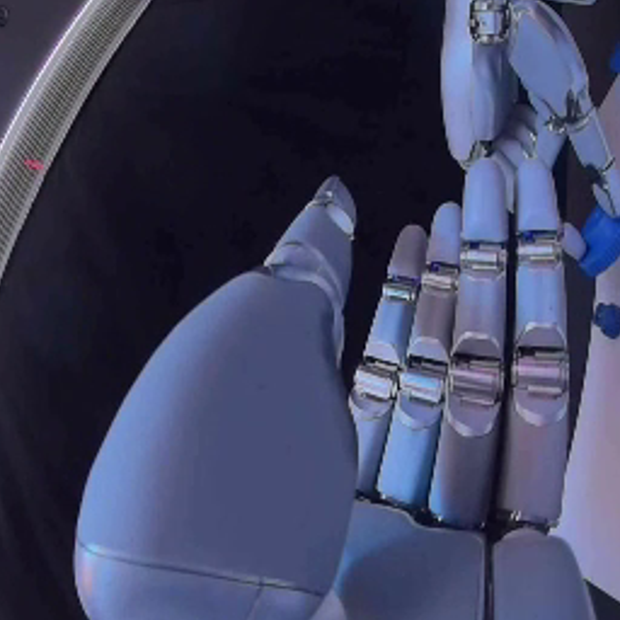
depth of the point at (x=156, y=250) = 68 cm
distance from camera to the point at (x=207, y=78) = 77 cm
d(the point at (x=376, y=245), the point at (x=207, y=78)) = 60 cm
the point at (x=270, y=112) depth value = 68 cm
